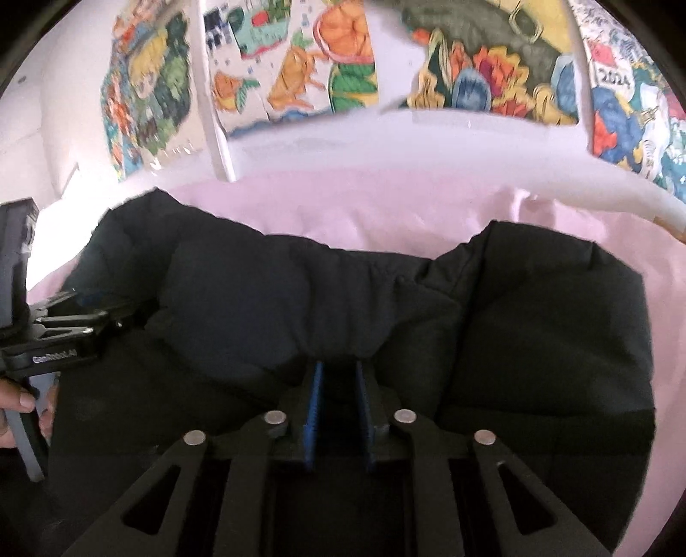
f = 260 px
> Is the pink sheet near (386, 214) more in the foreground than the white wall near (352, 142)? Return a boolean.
true
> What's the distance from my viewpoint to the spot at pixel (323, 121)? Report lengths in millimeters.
approx. 295 mm
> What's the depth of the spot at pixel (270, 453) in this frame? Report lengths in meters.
approx. 0.059 m
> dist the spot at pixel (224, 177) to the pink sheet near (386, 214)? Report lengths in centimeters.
approx. 35.1 cm
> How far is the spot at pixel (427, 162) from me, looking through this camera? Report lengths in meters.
approx. 0.285 m
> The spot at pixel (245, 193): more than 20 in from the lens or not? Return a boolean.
false
